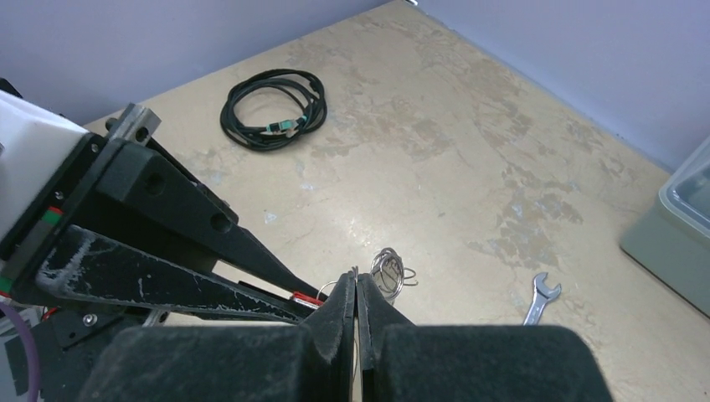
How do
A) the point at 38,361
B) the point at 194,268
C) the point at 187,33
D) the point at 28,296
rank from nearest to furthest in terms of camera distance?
the point at 28,296
the point at 194,268
the point at 38,361
the point at 187,33

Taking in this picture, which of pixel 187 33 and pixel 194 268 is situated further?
pixel 187 33

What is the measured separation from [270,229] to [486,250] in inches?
11.20

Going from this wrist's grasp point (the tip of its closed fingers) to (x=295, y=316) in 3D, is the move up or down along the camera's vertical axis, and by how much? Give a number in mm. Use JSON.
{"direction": "down", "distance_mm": 26}

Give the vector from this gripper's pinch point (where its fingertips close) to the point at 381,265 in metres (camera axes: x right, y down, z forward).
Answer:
(0.011, 0.001, 0.019)

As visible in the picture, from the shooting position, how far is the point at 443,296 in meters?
0.44

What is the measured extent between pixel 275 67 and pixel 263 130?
0.658ft

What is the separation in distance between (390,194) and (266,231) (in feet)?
0.58

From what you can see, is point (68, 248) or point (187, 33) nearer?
point (68, 248)

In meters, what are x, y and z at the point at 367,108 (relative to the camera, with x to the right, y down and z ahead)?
(0.009, -0.165, 0.615)

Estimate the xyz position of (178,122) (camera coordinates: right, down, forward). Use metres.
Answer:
(-0.299, -0.136, 0.591)

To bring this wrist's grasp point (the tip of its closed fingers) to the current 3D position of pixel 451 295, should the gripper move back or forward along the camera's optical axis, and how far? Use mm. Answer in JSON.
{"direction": "forward", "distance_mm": 288}

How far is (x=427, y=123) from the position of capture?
0.60m

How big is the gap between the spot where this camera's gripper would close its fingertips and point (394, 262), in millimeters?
30

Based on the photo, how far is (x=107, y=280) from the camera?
0.12m

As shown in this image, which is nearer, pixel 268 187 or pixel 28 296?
pixel 28 296

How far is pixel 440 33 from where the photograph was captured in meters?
0.74

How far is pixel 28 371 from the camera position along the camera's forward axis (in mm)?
367

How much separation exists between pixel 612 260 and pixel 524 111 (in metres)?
0.28

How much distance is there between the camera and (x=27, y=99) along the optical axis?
53.8 centimetres

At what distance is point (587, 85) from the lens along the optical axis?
616 millimetres

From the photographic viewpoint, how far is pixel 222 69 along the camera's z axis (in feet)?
2.19

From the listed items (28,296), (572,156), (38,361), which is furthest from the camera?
(572,156)

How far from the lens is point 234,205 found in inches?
19.81

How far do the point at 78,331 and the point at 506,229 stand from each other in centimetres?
52.6

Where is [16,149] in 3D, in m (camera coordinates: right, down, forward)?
(-0.103, -0.017, 0.108)
